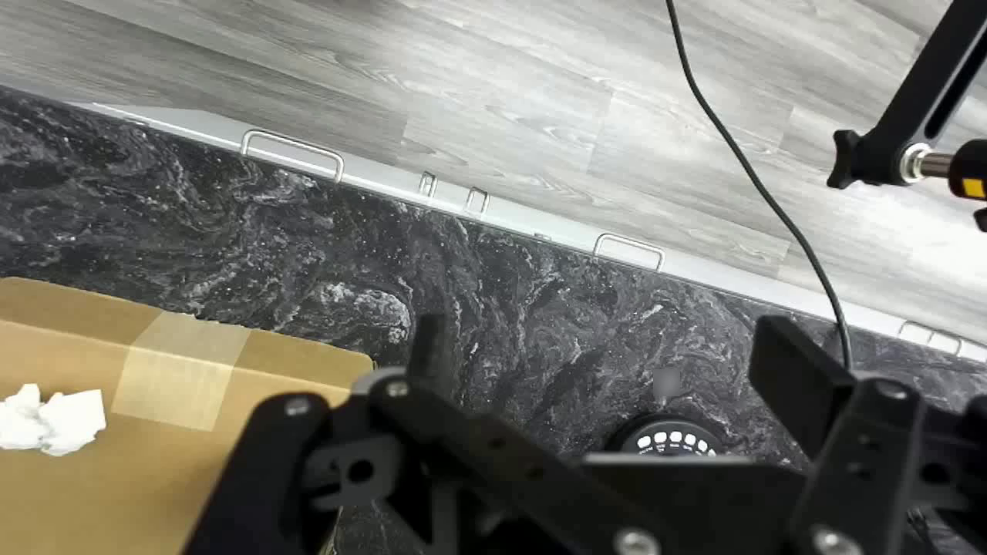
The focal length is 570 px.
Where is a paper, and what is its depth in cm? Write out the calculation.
Pixel: (52, 426)
Edges: (49, 454), (54, 394)
Size in pixels = √((54 - 49)² + (454 - 394)²) = 60 px
True size ≈ 4.7 cm
Distance from the camera = focal length · true size / size in pixels = 570 · 4.7 / 60 = 44.6 cm
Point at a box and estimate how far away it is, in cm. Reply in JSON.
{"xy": [183, 371], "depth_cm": 45.2}
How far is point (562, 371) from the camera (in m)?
0.633
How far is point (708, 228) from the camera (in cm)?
160.6
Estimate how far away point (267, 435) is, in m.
0.099
